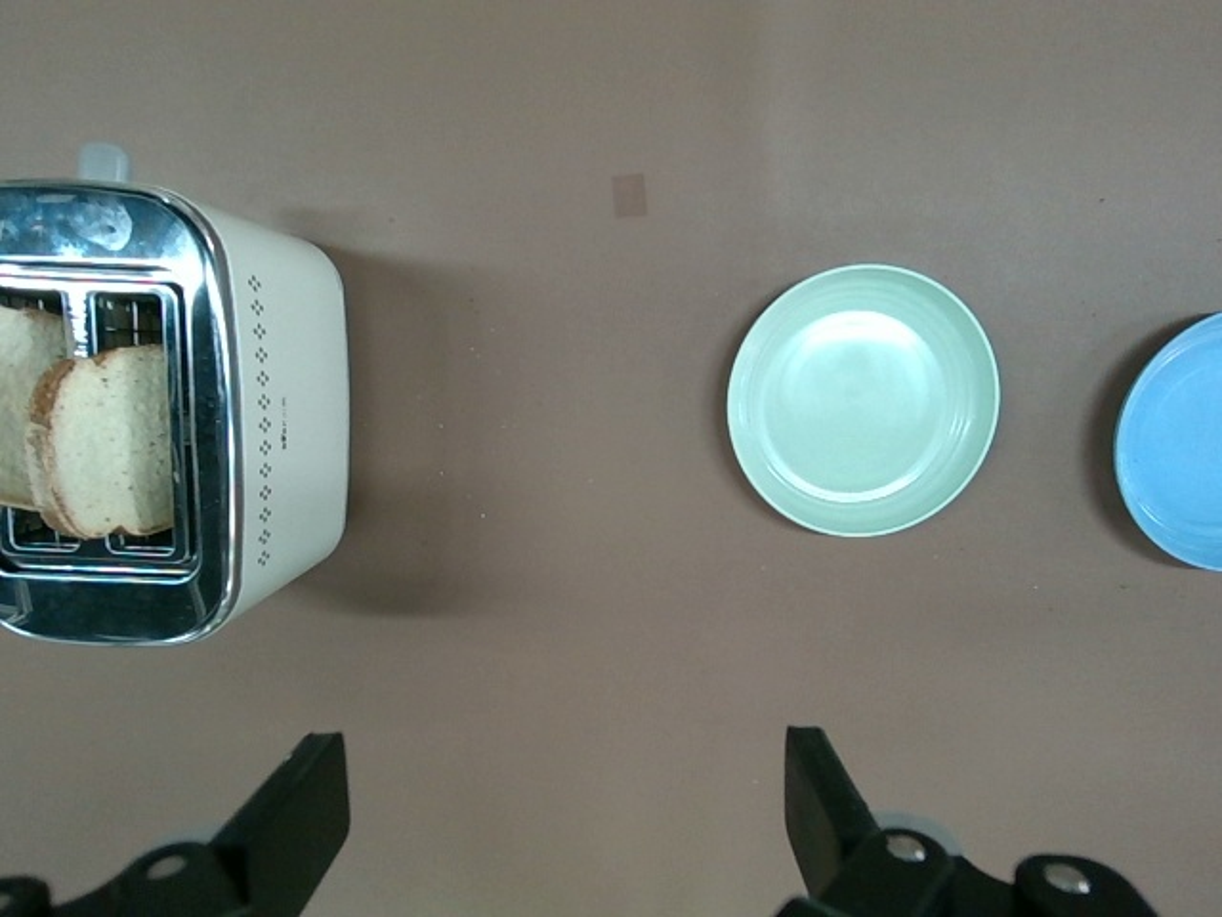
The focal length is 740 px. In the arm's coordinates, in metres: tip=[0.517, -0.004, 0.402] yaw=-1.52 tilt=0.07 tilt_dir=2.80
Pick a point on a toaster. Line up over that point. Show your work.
Toaster: pixel (266, 449)
Where the gripper would land: (618, 465)
Gap right in the image ≈ -0.199 m
Gap up in the image ≈ 0.035 m
Image right, in the arm's axes = (cos(yaw), sin(yaw)) = (cos(-1.52), sin(-1.52)) = (0.051, -0.999)
Image up, in the arm's axes = (-sin(yaw), cos(yaw)) = (0.999, 0.051)
Move = gap right × image right + gap up × image up = -0.199 × (0.051, -0.999) + 0.035 × (0.999, 0.051) = (0.025, 0.201) m
Goal = tip + move = (0.517, -0.004) + (0.025, 0.201) = (0.542, 0.197) m
Length of the move = √(0.025² + 0.201²) = 0.203 m
Lined up before the move (within 0.02 m)? 0.203 ≥ 0.02, so no
